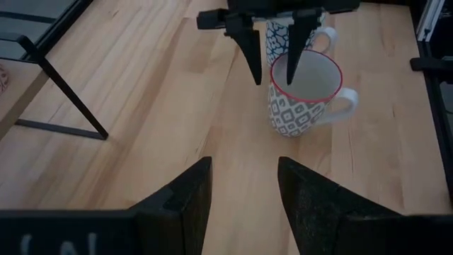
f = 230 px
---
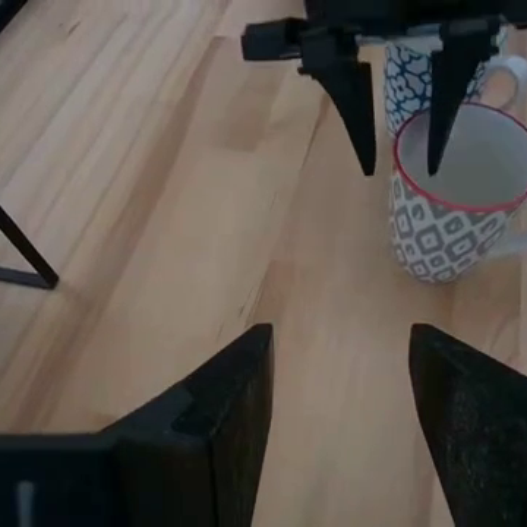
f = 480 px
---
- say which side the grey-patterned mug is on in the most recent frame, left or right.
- right
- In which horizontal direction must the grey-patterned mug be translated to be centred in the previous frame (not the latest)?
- left
